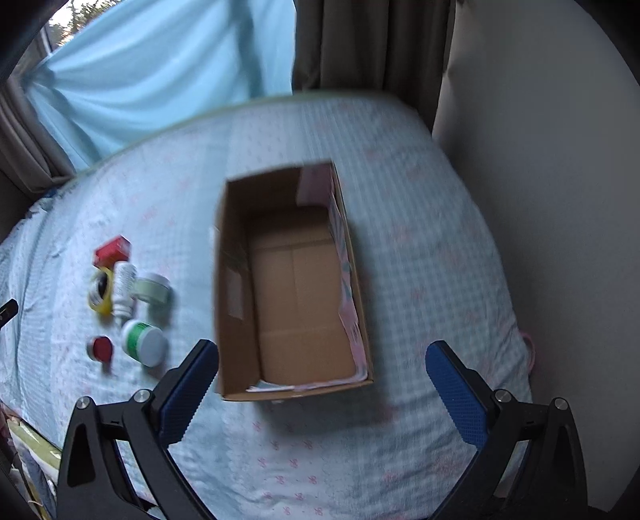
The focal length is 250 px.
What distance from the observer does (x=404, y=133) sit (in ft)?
1.462

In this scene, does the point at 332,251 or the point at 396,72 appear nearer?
the point at 332,251

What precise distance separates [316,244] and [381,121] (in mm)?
329

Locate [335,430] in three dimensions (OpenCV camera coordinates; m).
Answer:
(0.019, 0.207, 0.270)

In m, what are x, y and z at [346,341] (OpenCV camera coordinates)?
(0.033, 0.093, 0.307)

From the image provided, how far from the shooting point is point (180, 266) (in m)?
0.370

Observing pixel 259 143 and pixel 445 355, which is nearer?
pixel 445 355

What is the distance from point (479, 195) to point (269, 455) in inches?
30.85

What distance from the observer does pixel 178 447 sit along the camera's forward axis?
0.857ft

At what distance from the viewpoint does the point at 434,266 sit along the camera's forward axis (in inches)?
13.30

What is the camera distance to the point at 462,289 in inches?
12.57

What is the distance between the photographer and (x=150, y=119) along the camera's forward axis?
54.3 centimetres

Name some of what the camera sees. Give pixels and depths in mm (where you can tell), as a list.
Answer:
- cardboard box (294, 280): 342 mm
- plain wall (540, 140)

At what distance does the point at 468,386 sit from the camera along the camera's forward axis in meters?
0.071

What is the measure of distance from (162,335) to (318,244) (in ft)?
0.913

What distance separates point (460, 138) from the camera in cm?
62.0

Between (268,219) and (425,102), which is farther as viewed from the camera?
(425,102)

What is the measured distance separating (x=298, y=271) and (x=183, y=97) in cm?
70.1
